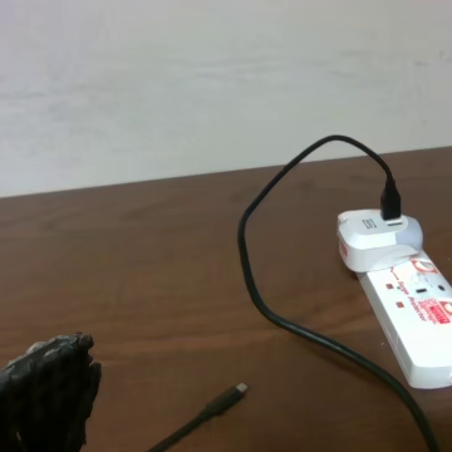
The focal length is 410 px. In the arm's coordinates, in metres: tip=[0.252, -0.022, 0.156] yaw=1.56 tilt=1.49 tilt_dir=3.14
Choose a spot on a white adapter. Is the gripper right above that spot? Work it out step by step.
White adapter: pixel (379, 242)
Spot straight below the gripper: below the image
Error right in the image ≈ 0.069 m
Error up in the image ≈ 0.224 m
Image right, in the arm's axes = (cos(yaw), sin(yaw)) = (cos(1.56), sin(1.56)) = (0.011, 1.000)
Image up, in the arm's axes = (-sin(yaw), cos(yaw)) = (-1.000, 0.011)
Move = error right × image right + error up × image up = 0.069 × (0.011, 1.000) + 0.224 × (-1.000, 0.011) = (-0.223, 0.071) m
Target = tip + move = (0.252, -0.022) + (-0.223, 0.071) = (0.029, 0.049) m
Distance to move = √((-0.223)² + 0.071²) = 0.234 m
Lined up (within 0.02 m)? 0.234 ≥ 0.02, so no
